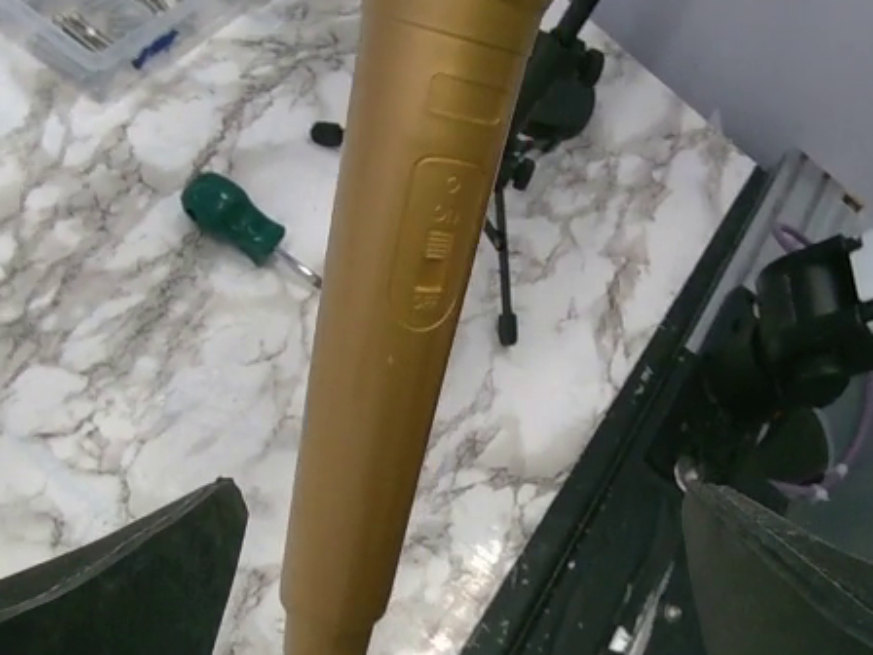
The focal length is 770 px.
Input: Which wording, closer to or farther from, turns 'the screwdriver at x=219, y=205 is ___ the lens than the gold microphone at x=453, y=8' into a correct statement?
Output: farther from
Input: If the lens is focused on the gold microphone at x=453, y=8, should I tell the photographer to turn the focus nearer or farther to sharpen the screwdriver at x=219, y=205?
Output: farther
Input: Coming at the screwdriver at x=219, y=205 from the same side as the gold microphone at x=453, y=8: is that the right or left in the camera image?
Output: right
Input: Would it be a mistake to describe the screwdriver at x=219, y=205 as being to the right of the gold microphone at x=453, y=8 in this photo?
Output: yes
